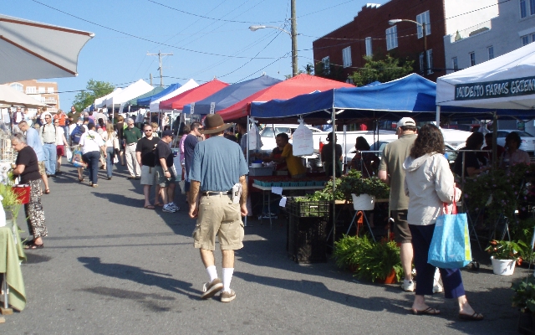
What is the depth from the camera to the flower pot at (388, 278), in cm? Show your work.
Edges: (377, 282), (394, 269)
Physical size across the view ≈ 24.3 cm
Size in the image = √((394 - 377)² + (282 - 269)²) = 21 px
Focal length ≈ 570 px
Depth = focal length · physical size / size in the image = 570 · 24.3 / 21 = 659.6 cm
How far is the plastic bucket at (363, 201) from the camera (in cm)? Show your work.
Edges: (352, 202), (374, 202)
Physical size across the view ≈ 29.0 cm
Size in the image = 374 - 352 = 22 px
Depth = focal length · physical size / size in the image = 570 · 29.0 / 22 = 751.4 cm
